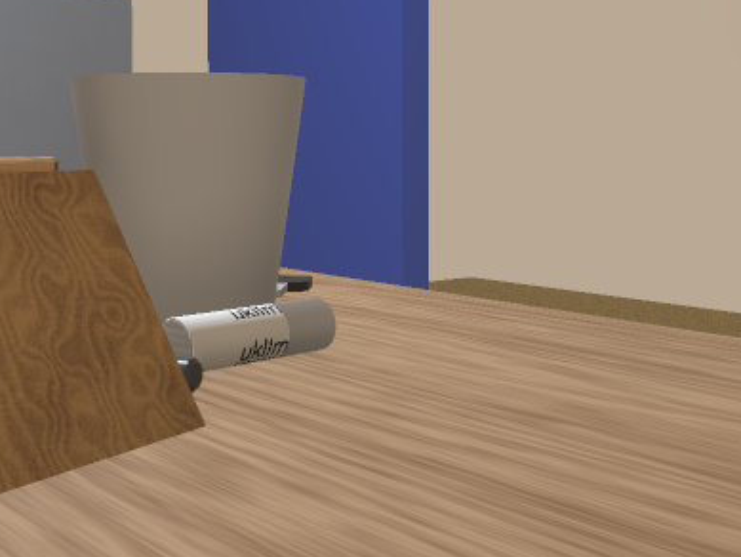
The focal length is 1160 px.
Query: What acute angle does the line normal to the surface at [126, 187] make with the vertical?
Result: 82°
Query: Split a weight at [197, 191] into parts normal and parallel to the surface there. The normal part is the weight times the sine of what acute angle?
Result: 8°
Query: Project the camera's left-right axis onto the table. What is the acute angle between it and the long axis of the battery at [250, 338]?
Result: 48°
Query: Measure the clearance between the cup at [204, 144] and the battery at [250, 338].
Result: 0.03 metres
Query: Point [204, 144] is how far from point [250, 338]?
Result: 0.07 metres
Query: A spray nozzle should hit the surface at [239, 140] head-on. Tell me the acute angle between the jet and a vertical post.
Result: 82°
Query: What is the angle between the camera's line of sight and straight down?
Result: 83°
